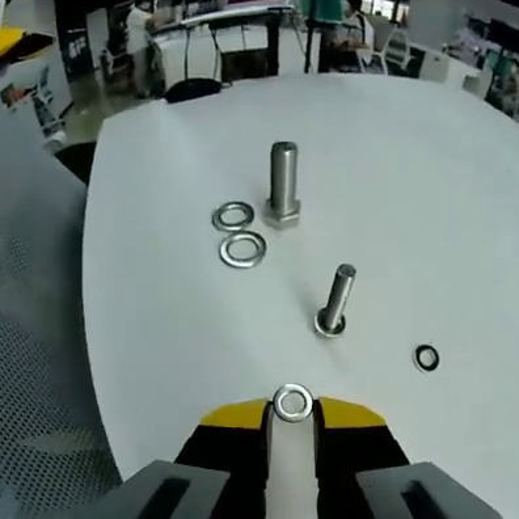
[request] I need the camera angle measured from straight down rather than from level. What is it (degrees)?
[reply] 39°
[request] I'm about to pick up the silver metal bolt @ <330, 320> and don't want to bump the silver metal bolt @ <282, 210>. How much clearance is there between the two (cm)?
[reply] 8.1 cm
